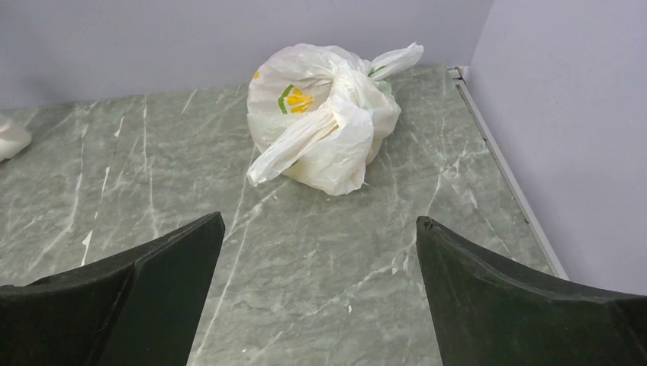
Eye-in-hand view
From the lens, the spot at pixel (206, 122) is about 565 millimetres away.
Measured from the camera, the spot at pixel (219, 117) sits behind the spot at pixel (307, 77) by 109 millimetres.
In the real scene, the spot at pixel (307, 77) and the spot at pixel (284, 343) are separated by 341 millimetres, point to point.
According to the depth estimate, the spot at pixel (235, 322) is 388 millimetres from the camera.
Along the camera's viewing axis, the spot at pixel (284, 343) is 375 millimetres out.
